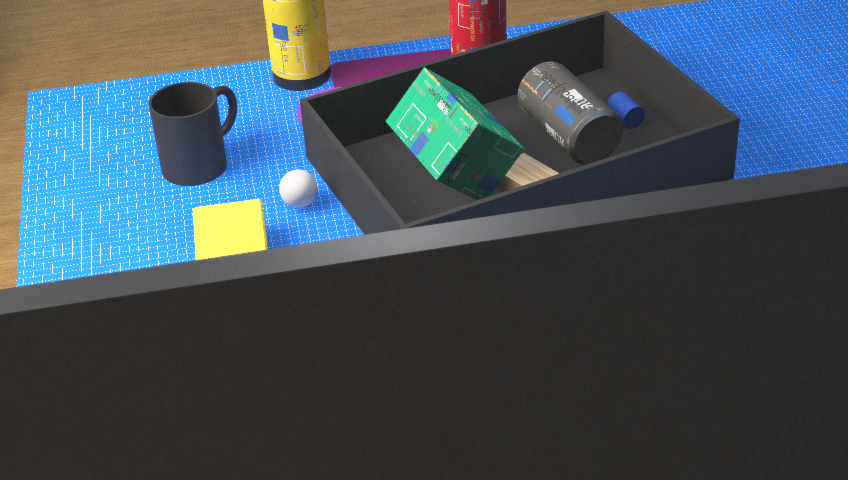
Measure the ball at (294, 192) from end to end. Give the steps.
True size: about 3.8 cm
Opposite edges: (285, 202), (311, 176)
Apparent size = sqrt((311 - 285)^2 + (202 - 176)^2) = 37 px
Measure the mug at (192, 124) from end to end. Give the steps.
True size: about 11.2 cm
Opposite edges: (192, 82), (192, 185)
Apparent size = 185 - 82 = 103 px
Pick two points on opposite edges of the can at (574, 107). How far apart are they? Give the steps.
True size: about 6.4 cm
Opposite edges: (548, 134), (591, 91)
Apparent size = sqrt((591 - 548)^2 + (134 - 91)^2) = 61 px
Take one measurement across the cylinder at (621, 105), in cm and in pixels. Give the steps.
True size: about 4.3 cm
Opposite edges: (612, 95), (639, 123)
Apparent size = sqrt((639 - 612)^2 + (123 - 95)^2) = 39 px
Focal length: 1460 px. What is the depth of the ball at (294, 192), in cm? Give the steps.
Distance = focal length * true size / apparent size = 1460 * 3.8 / 37 = 149.9 cm
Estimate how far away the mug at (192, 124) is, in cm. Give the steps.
Distance = focal length * true size / apparent size = 1460 * 11.2 / 103 = 158.8 cm
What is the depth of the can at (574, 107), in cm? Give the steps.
Distance = focal length * true size / apparent size = 1460 * 6.4 / 61 = 153.2 cm
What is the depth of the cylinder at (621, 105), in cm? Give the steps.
Distance = focal length * true size / apparent size = 1460 * 4.3 / 39 = 161.0 cm
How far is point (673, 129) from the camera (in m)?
1.603
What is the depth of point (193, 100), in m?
1.582
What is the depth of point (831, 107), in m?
1.629
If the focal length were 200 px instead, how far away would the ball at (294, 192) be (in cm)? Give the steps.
Distance = focal length * true size / apparent size = 200 * 3.8 / 37 = 20.5 cm
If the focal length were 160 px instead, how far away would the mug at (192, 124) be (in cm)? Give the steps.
Distance = focal length * true size / apparent size = 160 * 11.2 / 103 = 17.4 cm
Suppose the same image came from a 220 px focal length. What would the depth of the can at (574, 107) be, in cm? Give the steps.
Distance = focal length * true size / apparent size = 220 * 6.4 / 61 = 23.1 cm
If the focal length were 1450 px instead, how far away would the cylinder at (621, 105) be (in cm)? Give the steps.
Distance = focal length * true size / apparent size = 1450 * 4.3 / 39 = 159.9 cm
